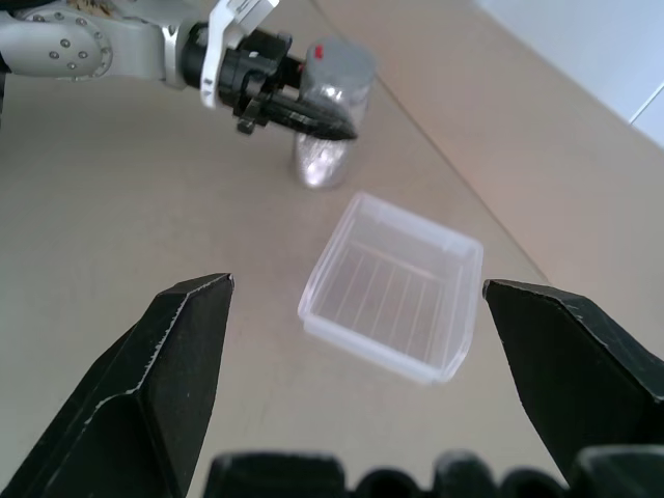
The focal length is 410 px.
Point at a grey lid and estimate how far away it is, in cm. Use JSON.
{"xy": [337, 62], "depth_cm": 29.6}
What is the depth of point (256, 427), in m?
0.225
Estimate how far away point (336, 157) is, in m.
0.339
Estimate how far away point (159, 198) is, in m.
0.313
